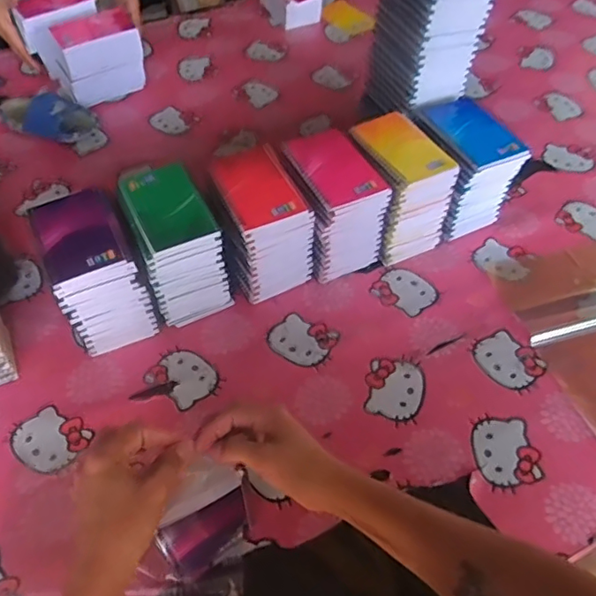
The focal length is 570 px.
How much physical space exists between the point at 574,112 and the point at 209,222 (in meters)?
0.775

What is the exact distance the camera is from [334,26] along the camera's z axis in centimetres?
120.8

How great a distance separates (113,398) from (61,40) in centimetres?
67.5

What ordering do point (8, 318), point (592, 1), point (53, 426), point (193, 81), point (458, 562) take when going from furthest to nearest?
point (592, 1)
point (193, 81)
point (8, 318)
point (53, 426)
point (458, 562)

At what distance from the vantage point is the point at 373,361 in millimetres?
703

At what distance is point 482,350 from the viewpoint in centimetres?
72.7

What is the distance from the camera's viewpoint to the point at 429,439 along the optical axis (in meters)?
0.651

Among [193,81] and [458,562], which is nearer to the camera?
[458,562]

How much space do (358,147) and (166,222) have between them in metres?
0.271

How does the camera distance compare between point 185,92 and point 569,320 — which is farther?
point 185,92

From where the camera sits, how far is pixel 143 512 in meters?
0.404

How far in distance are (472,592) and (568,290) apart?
514 millimetres

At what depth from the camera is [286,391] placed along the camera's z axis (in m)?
0.682

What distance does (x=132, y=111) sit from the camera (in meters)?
1.046

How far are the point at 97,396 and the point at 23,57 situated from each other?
75.3cm

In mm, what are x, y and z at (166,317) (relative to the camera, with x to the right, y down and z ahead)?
(-169, 25, 720)

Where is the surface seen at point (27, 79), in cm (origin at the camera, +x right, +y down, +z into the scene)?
(-52.6, -42.5, 110.4)

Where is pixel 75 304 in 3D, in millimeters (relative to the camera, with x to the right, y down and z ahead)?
(-251, 7, 631)

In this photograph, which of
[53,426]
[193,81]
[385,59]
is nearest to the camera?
[53,426]

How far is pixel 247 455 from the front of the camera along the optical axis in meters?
0.463

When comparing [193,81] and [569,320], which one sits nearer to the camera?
[569,320]

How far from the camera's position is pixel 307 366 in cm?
70.1

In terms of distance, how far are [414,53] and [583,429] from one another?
519 millimetres
